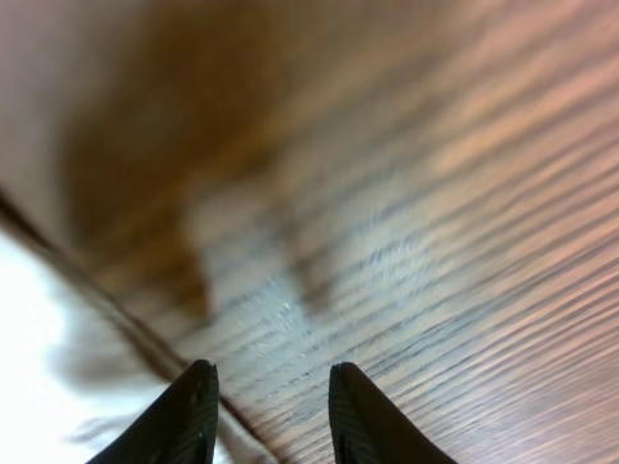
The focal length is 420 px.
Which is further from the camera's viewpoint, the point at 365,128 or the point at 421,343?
the point at 421,343

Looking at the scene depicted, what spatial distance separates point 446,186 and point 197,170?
0.176 ft

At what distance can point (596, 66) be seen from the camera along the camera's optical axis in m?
0.087

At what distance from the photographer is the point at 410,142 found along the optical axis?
8.8 centimetres

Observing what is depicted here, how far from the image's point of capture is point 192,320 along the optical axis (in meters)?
0.100

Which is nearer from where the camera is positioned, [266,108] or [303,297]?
[266,108]

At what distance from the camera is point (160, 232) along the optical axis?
88 mm

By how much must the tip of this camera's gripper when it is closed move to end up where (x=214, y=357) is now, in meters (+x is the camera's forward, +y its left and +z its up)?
(0.012, 0.016, 0.002)

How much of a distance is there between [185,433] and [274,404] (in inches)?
2.15

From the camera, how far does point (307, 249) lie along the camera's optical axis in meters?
0.096

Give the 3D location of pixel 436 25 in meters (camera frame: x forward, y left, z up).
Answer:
(0.078, -0.023, 0.038)

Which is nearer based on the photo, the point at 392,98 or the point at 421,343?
the point at 392,98

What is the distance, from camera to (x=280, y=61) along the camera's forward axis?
0.250 feet

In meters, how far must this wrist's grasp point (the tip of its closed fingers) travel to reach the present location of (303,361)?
0.019

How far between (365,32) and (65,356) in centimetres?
10.0

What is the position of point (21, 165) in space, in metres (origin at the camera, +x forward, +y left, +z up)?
(0.076, 0.056, 0.013)

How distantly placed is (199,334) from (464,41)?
0.086 m

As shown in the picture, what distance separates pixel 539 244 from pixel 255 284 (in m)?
0.069

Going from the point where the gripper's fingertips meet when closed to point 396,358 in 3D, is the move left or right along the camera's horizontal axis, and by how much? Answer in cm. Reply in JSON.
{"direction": "right", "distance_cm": 3.2}

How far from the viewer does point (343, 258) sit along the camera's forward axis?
0.099 m

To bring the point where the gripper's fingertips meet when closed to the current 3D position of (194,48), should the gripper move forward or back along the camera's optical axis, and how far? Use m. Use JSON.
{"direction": "back", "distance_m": 0.022}

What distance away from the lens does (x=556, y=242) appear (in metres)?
0.107

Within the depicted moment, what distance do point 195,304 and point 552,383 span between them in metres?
0.110

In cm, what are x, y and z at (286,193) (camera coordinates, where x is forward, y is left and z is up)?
(8.9, 0.5, 0.8)

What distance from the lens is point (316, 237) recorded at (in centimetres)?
9.5
